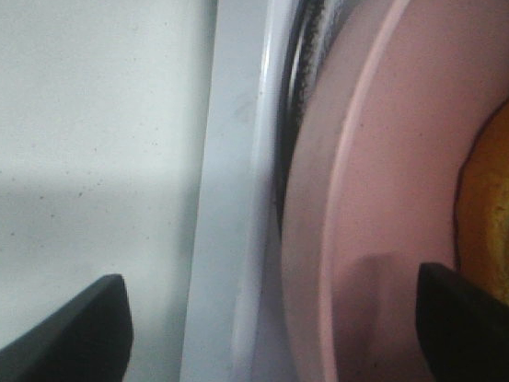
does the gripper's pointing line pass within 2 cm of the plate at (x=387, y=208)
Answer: No
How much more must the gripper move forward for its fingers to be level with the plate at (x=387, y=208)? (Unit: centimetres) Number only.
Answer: 2.7
